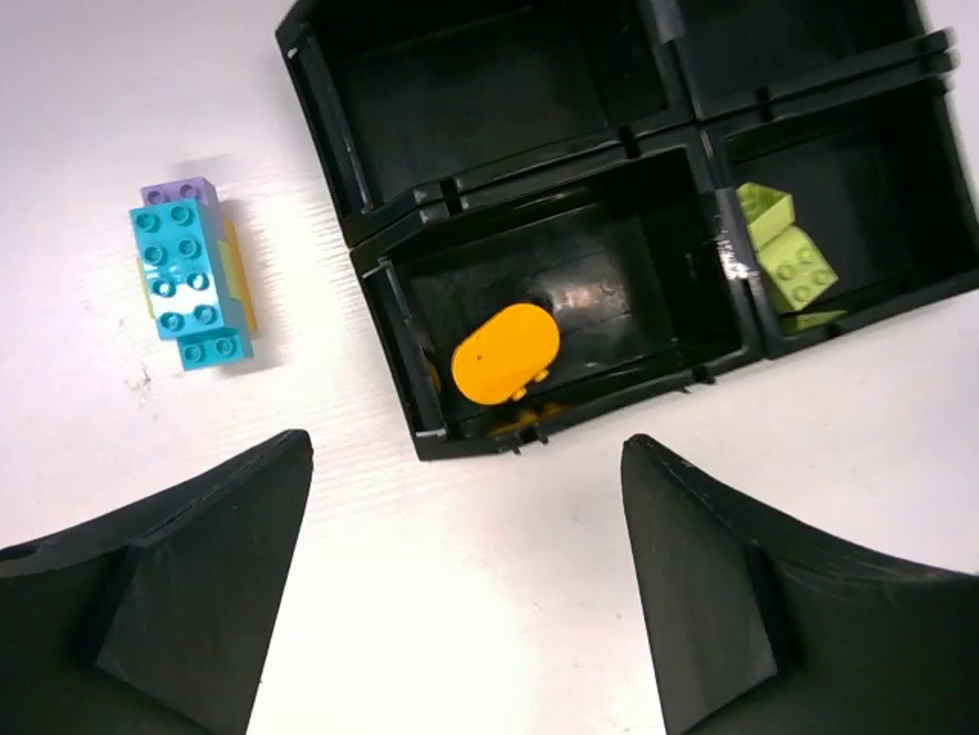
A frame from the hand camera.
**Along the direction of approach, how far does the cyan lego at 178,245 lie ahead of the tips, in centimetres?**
approximately 14.3 centimetres

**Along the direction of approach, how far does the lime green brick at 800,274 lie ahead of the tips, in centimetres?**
approximately 18.7 centimetres

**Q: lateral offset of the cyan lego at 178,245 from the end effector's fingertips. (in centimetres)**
14.0 centimetres left

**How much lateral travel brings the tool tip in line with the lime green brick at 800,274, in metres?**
0.191 metres right

